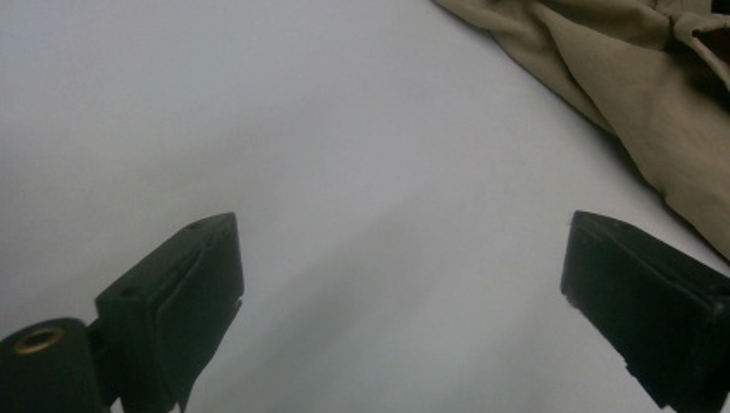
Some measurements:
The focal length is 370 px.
depth at pixel (417,36) = 25.6 cm
pixel (186,195) z-depth = 16.5 cm
the trousers at (636,95) distance from viewpoint = 22.1 cm
pixel (441,71) to the trousers at (636,95) straight line = 11.6 cm
true distance pixel (145,370) to pixel (362,343) = 9.5 cm
